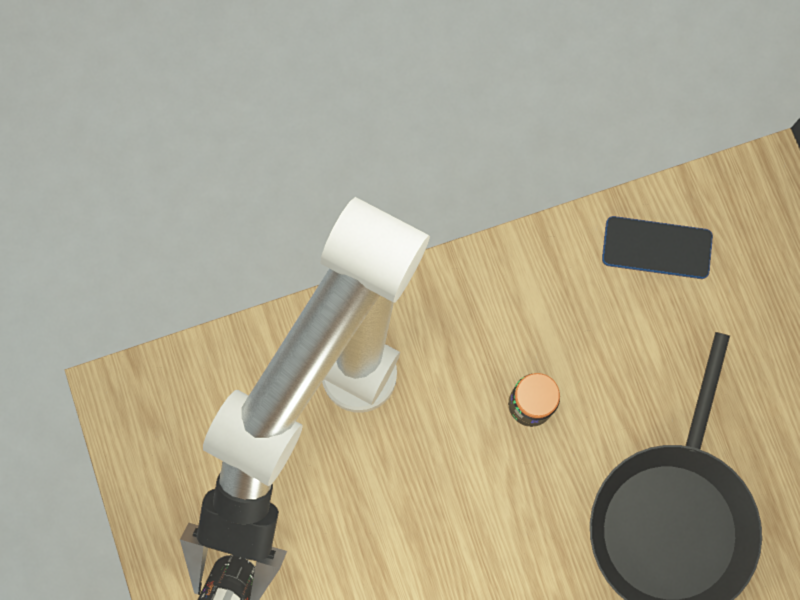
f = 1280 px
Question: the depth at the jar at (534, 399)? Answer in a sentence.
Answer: Along the camera's viewing axis, the jar at (534, 399) is 1.76 metres out.

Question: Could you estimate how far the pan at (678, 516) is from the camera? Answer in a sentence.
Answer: The pan at (678, 516) sits 1.82 metres from the camera.

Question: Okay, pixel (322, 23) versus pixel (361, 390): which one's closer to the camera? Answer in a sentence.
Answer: Checking pixel (322, 23) against pixel (361, 390), the one with less depth is pixel (361, 390).

